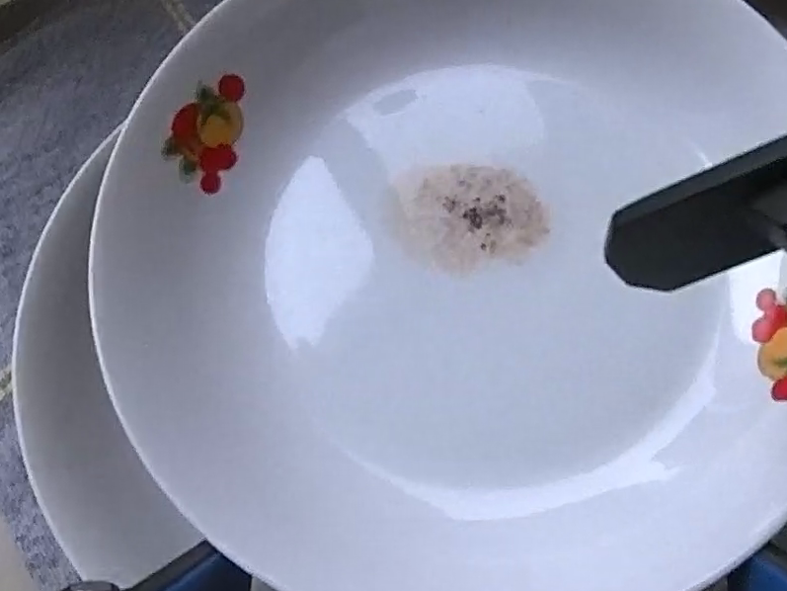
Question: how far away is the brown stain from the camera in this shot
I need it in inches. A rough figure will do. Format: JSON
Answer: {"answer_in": 7}

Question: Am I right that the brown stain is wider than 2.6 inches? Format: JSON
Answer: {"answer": false}

